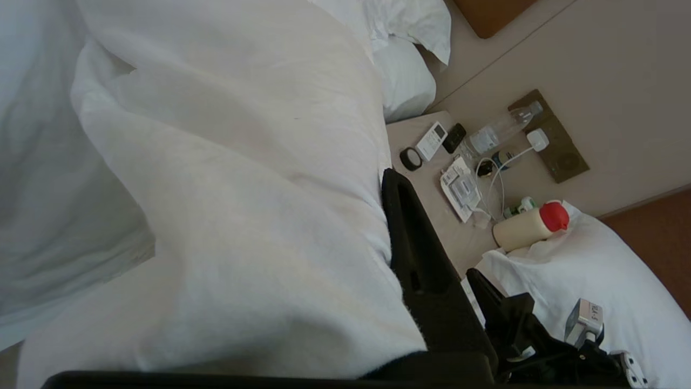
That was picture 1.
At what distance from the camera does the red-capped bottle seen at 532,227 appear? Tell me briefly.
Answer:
Depth: 87.2 cm.
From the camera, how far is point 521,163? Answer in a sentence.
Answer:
The depth is 105.6 cm.
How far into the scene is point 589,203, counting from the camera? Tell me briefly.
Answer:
Approximately 97.0 cm.
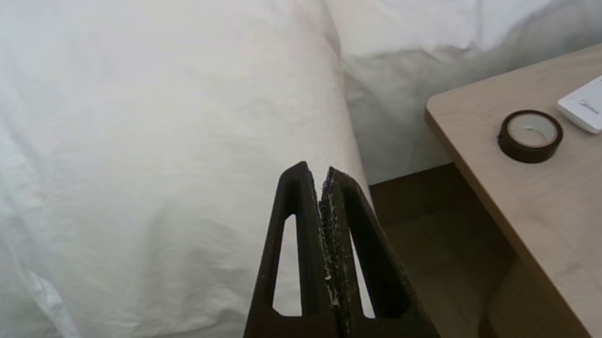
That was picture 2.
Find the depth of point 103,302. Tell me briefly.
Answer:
About 46.9 cm.
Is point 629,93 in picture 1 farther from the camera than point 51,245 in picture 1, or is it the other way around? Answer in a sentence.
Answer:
That would be point 629,93 in picture 1.
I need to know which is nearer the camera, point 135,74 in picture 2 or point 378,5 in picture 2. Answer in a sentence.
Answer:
The nearer one is point 135,74 in picture 2.
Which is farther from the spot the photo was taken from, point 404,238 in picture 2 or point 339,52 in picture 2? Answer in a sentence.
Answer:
I think point 404,238 in picture 2.
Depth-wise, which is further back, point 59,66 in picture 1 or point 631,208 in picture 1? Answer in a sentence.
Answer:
The farther one is point 631,208 in picture 1.
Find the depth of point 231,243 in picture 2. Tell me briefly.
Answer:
Maybe 43.2 cm.
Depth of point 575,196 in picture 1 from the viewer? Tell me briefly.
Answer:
Looks like 98.9 cm.
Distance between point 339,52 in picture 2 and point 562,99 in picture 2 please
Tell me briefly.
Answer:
Around 23.8 cm.
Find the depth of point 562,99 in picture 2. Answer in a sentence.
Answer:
It's roughly 47.6 cm from the lens.
